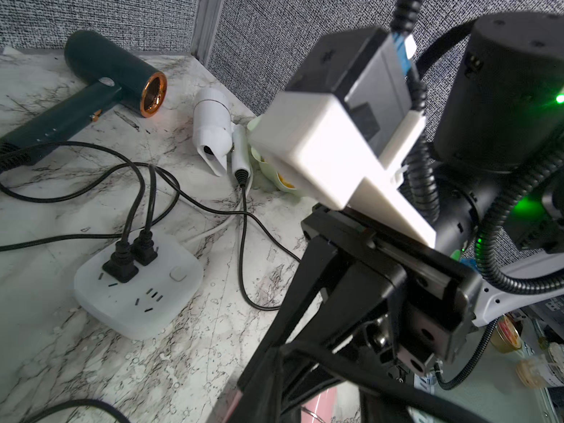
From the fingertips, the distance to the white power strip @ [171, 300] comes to 23.0 centimetres.
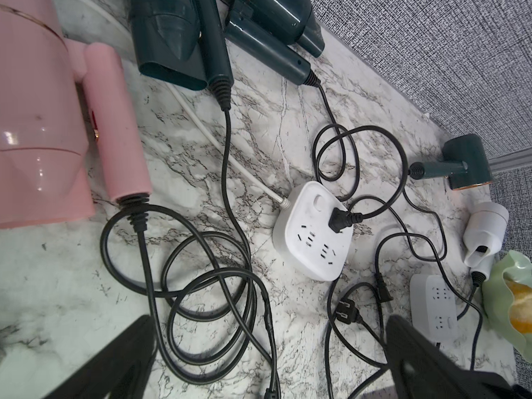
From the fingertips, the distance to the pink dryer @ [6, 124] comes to 17.5 centimetres.
